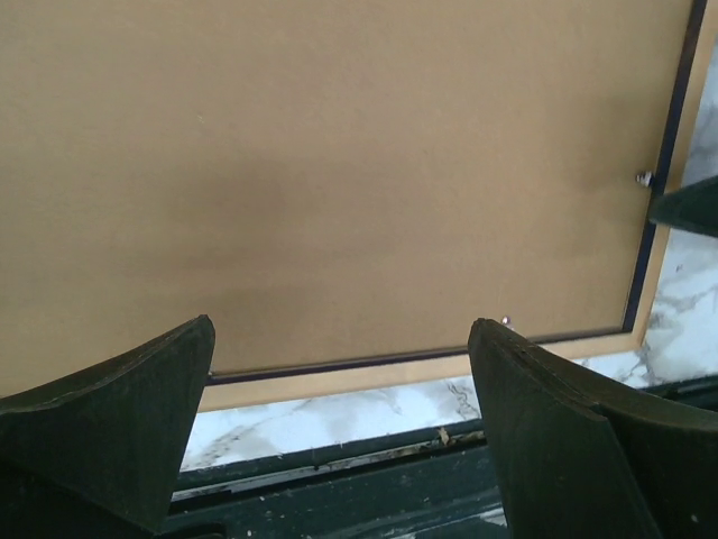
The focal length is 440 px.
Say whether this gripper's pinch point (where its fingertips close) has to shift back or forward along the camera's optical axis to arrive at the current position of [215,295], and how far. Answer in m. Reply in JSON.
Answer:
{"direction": "forward", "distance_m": 0.088}

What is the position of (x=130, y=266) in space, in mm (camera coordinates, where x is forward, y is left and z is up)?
(219, 116, 4)

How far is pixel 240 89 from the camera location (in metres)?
0.213

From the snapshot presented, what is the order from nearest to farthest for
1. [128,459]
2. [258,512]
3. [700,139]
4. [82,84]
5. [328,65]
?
1. [128,459]
2. [82,84]
3. [328,65]
4. [258,512]
5. [700,139]

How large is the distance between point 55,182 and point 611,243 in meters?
0.346

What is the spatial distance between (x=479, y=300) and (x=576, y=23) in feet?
0.590

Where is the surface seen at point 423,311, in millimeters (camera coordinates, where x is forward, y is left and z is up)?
(283, -40, -24)

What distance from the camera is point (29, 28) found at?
181 mm

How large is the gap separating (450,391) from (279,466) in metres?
0.125

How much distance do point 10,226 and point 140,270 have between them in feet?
0.186

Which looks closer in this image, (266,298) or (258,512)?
(266,298)

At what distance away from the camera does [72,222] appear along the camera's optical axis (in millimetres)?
205

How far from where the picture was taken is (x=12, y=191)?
0.194m

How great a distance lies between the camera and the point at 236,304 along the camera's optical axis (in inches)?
9.51

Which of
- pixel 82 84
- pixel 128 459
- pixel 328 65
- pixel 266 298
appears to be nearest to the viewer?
pixel 128 459

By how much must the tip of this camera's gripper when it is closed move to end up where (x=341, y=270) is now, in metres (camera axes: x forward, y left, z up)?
(0.108, 0.005, 0.022)

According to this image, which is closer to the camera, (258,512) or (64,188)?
(64,188)

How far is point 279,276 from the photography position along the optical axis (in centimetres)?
24.6

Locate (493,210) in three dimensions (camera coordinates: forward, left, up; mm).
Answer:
(279, -83, 41)

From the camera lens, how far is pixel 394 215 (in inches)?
10.16

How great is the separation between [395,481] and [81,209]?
26.2cm

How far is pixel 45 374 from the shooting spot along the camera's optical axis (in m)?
0.219

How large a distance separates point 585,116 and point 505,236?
0.093 m

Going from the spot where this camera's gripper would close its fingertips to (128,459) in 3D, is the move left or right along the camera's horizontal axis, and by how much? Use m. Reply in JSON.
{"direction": "left", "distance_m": 0.044}

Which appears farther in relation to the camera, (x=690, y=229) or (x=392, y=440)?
(x=392, y=440)

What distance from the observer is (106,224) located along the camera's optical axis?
210 millimetres

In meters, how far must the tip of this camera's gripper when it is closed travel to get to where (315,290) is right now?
0.108
